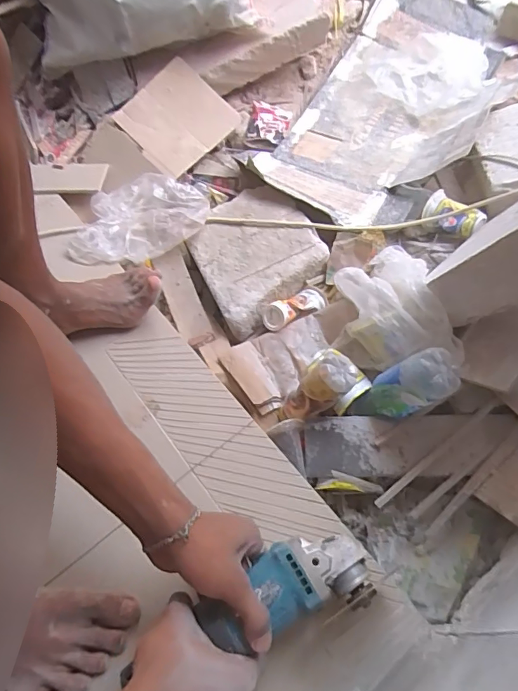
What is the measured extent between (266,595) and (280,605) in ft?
0.050

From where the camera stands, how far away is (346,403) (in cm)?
64.3

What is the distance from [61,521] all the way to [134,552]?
0.091 m

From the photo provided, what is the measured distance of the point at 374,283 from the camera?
62.9cm

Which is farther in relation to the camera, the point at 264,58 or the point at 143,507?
the point at 264,58

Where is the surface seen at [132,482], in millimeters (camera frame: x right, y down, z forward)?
(-110, 118, 410)

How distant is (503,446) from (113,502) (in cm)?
46.3

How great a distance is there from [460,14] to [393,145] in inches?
14.41

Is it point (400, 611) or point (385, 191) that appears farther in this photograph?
point (385, 191)

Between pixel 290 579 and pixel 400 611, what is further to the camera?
pixel 400 611

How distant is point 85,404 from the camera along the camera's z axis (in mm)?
406

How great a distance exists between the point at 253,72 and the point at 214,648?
100.2 cm

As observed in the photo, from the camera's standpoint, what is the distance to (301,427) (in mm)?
645

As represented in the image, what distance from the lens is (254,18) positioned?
861 millimetres

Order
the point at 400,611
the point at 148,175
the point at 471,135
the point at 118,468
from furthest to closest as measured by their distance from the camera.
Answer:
the point at 148,175 → the point at 471,135 → the point at 400,611 → the point at 118,468

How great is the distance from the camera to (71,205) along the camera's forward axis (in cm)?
88.0

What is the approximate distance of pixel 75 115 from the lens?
0.987 meters

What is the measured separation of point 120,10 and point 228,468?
0.821m

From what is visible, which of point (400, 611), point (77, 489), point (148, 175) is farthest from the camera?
point (148, 175)

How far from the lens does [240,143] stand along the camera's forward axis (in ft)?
3.117

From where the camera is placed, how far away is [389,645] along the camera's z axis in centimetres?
48.5

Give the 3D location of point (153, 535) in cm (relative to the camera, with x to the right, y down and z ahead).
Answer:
(-9.3, 16.7, 41.6)

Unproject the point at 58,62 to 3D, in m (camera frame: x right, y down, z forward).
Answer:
(-0.423, -0.596, 0.951)
